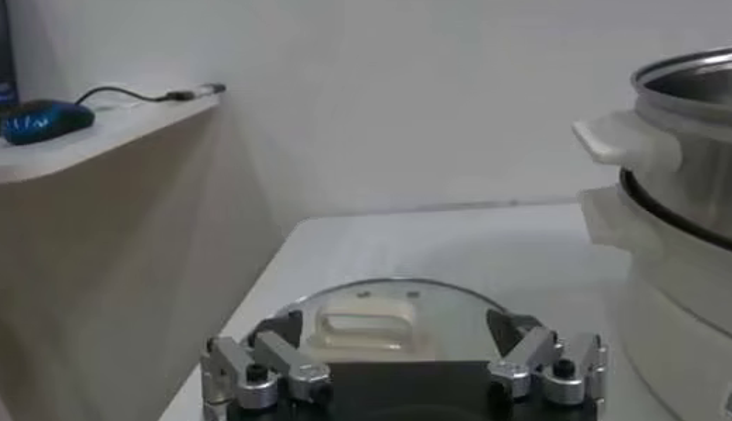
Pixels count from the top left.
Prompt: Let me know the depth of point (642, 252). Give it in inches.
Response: 11.7 in.

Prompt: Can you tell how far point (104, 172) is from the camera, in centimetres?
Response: 80.3 cm.

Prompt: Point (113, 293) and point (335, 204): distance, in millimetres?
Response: 511 mm.

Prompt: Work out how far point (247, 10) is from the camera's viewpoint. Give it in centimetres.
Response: 65.2 cm.

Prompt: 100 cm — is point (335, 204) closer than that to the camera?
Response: Yes.

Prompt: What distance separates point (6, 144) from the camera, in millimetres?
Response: 497 mm.

